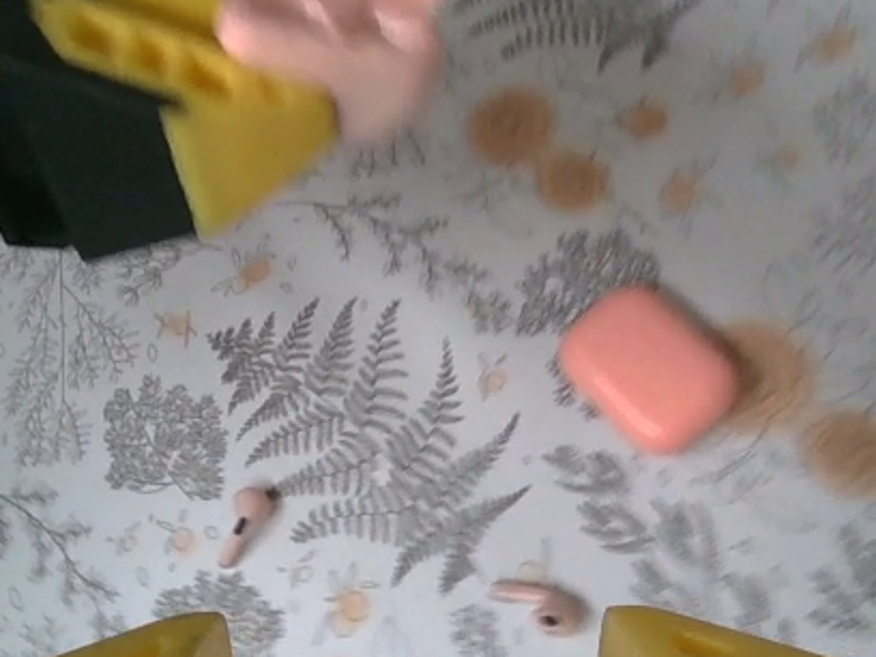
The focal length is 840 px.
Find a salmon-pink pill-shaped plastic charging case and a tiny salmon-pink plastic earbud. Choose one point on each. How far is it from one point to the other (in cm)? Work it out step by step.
Salmon-pink pill-shaped plastic charging case: at (636, 355), depth ~ 29.3 cm
Tiny salmon-pink plastic earbud: at (559, 612), depth ~ 28.0 cm
Difference in the image plane ~ 9.1 cm
Depth difference = 29.3 - 28.0 = 1.3 cm
Total distance = sqrt(difference in the image plane**2 + depth difference**2) = sqrt(9.1**2 + 1.3**2) = 9.2 cm
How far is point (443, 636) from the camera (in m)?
0.298
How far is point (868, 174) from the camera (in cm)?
31.1
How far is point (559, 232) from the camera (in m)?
0.341
